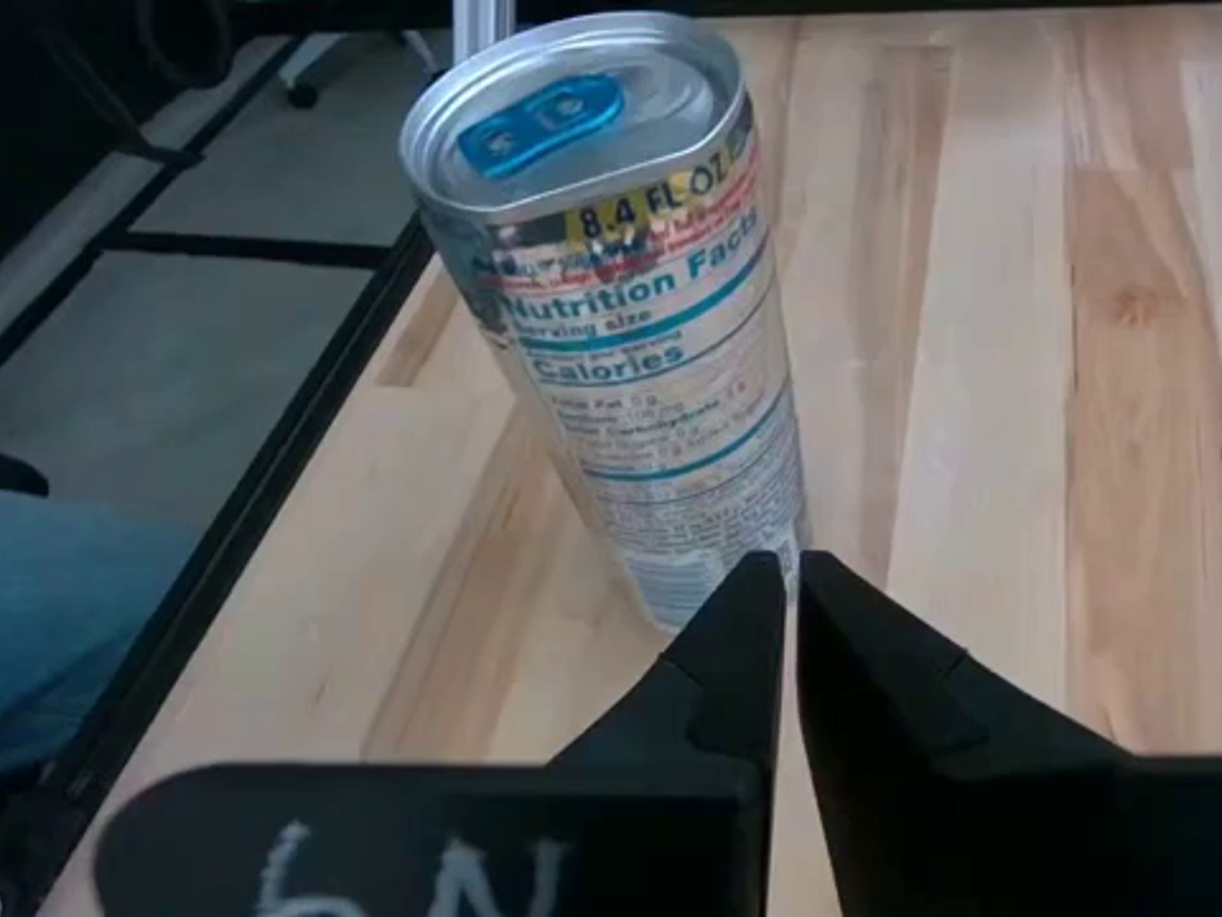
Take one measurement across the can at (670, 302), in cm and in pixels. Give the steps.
Real size ~ 4.7 cm
Endpoints: (500, 359), (773, 269)
Size in the image = sqrt((773 - 500)**2 + (359 - 269)**2) = 287 px
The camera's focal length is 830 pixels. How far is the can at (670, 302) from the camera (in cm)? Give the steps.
Depth = focal length * real size / size in the image = 830 * 4.7 / 287 = 13.6 cm
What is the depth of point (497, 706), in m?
0.21
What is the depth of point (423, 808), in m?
0.04
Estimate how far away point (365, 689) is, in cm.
22.0
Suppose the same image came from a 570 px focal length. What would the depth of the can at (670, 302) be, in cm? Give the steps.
Depth = focal length * real size / size in the image = 570 * 4.7 / 287 = 9.3 cm
